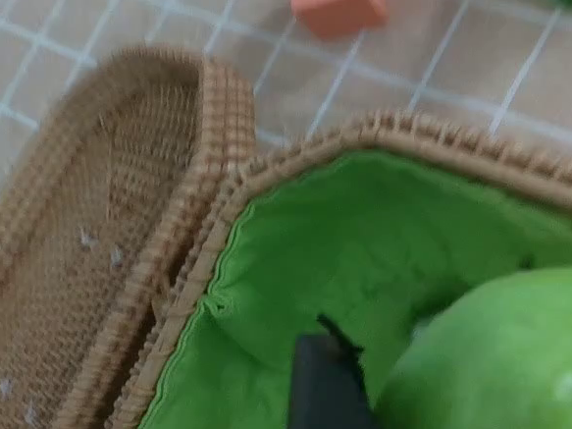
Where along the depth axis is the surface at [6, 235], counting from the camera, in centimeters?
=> 44.1 cm
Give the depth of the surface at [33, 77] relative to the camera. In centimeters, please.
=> 52.8 cm
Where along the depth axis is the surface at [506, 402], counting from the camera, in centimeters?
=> 9.2 cm
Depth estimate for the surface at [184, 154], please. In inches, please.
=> 16.1 in
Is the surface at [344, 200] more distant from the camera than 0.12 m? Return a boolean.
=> True
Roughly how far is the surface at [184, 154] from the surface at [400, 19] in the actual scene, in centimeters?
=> 12.2 cm
